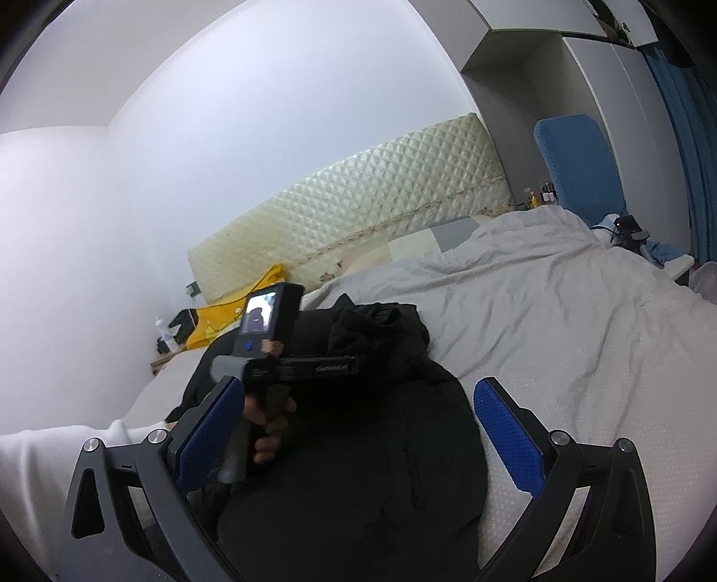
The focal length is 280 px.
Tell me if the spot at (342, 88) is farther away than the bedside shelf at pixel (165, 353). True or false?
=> false
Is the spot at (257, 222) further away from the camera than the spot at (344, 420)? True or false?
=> true
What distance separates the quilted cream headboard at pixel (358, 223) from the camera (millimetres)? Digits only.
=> 1199
